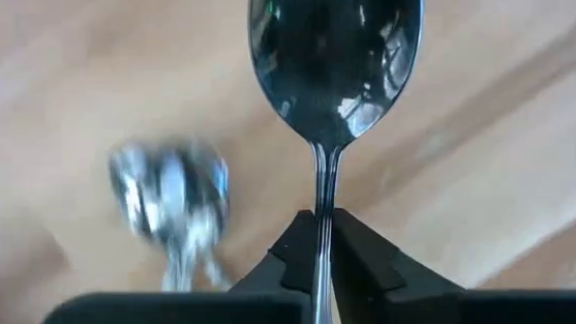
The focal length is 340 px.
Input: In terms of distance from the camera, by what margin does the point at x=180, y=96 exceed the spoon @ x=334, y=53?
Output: Measured from the camera, the point at x=180, y=96 sits behind the spoon @ x=334, y=53 by 8.0 cm.
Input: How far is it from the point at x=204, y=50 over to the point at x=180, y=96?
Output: Straight-line distance, the point at x=204, y=50 to the point at x=180, y=96: 2.6 cm.
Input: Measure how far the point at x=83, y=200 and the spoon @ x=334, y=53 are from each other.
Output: As the crow flies, the point at x=83, y=200 to the spoon @ x=334, y=53 is 15.3 cm.
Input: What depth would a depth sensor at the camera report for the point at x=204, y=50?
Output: The z-distance from the camera to the point at x=204, y=50 is 16.9 cm.
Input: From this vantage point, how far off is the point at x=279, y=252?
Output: The distance between the lens and the point at x=279, y=252 is 7.3 cm.
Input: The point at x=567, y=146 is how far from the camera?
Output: The point at x=567, y=146 is at a depth of 17.9 cm.
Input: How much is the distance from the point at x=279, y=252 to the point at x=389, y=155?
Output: The segment joining the point at x=279, y=252 and the point at x=389, y=155 has a length of 12.0 cm.
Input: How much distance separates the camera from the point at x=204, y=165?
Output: Along the camera's viewing axis, the point at x=204, y=165 is 17.3 cm out.
